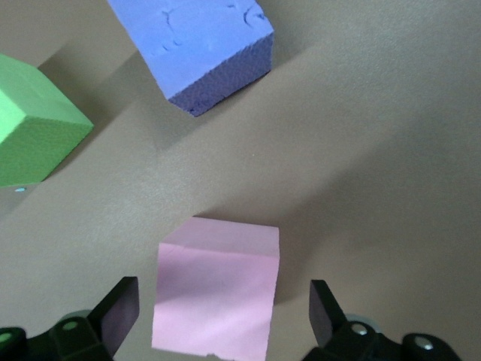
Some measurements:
> With a tolerance of 2 inches, is the gripper pointed at the green cube?
no
> How much left-right adjustment before the fingers are lined up with the purple block seen at x=206, y=48? In inches, please. Digits only. Use signs: + is left.
+0.3
> What do the fingertips have to move, sideways, up/down and forward/back, to reach the pink block seen at x=219, y=265? In inches, please. Digits only. Use signs: + is left and down and forward.
[+0.0, -0.9, -0.6]
> quick one: wrist camera frame, up or down for the fingers to point at the purple block seen at x=206, y=48
up
